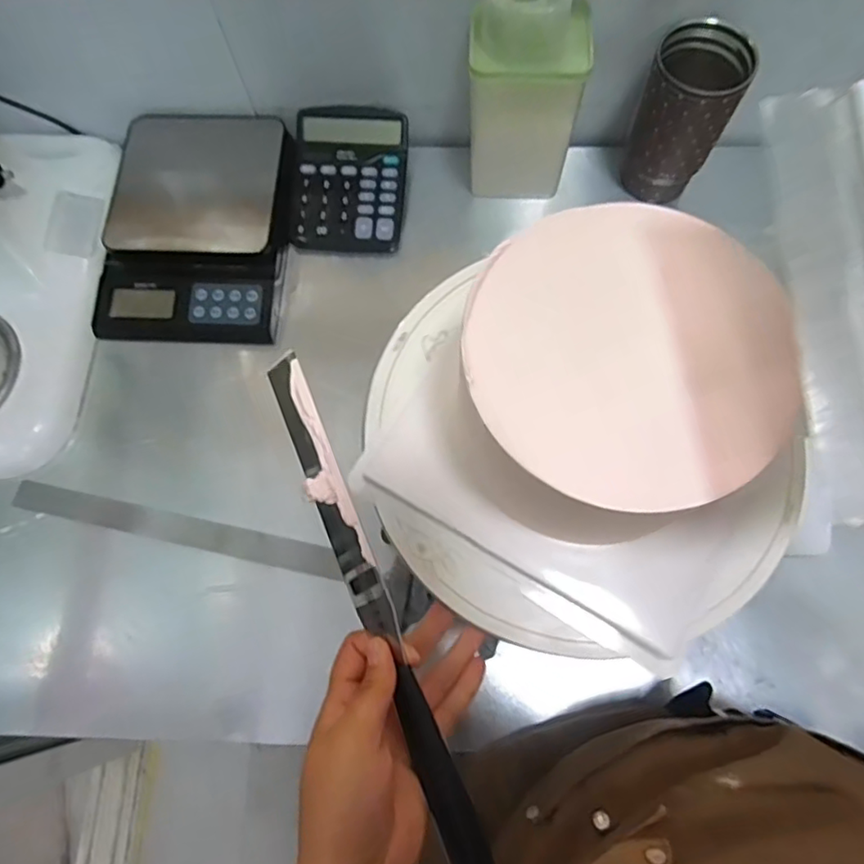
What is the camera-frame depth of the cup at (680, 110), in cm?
57.2
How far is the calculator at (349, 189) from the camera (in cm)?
62.4
